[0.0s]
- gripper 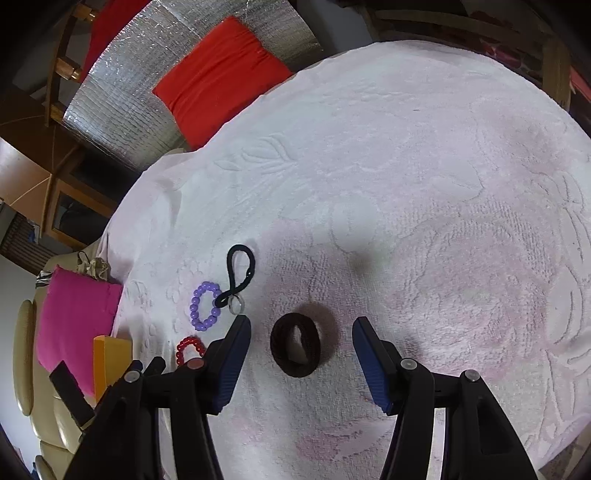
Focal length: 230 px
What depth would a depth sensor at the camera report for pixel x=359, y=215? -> 0.180 metres.
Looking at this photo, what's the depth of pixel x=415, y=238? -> 0.151 metres.
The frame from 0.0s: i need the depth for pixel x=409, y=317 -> 0.133 metres.
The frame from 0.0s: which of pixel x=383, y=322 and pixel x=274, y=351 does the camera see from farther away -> Pixel x=274, y=351.
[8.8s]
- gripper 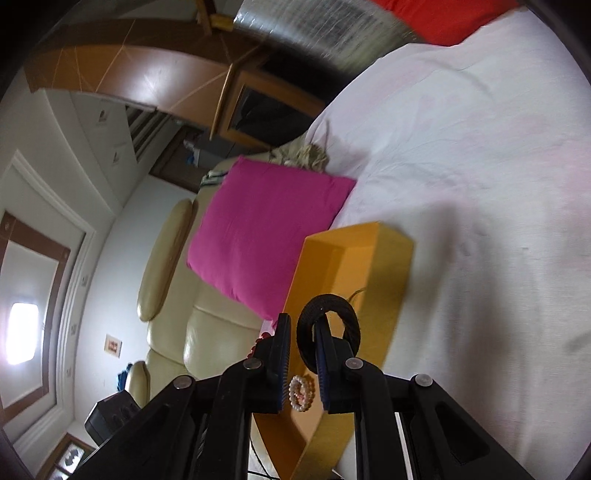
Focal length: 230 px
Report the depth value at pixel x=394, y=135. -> 0.393 metres.
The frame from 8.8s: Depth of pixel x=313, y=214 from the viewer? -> 0.481 metres.
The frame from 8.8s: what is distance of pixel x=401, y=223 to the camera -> 0.285 metres.
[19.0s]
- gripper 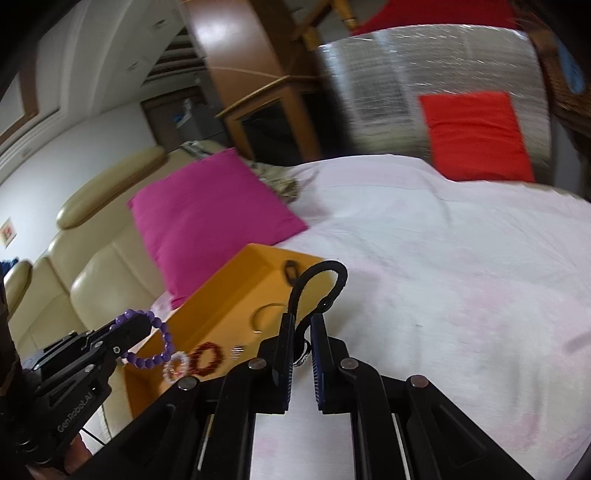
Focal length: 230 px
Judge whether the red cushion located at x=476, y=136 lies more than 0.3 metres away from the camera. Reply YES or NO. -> YES.
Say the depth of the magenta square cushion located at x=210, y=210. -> 0.509 metres.
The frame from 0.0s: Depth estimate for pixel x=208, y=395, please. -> 0.065 metres.
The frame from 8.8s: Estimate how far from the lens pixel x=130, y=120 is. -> 2.310 metres.
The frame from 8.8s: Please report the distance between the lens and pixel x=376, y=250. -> 0.222 metres.
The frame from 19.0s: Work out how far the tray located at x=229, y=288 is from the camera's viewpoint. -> 0.432 metres.
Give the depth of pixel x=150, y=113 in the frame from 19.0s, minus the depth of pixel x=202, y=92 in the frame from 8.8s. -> 2.317 metres.
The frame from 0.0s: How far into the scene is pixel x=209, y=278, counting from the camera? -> 0.250 metres.
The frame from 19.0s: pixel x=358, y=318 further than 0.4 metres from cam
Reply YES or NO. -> NO.
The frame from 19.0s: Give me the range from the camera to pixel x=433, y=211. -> 0.416 metres.
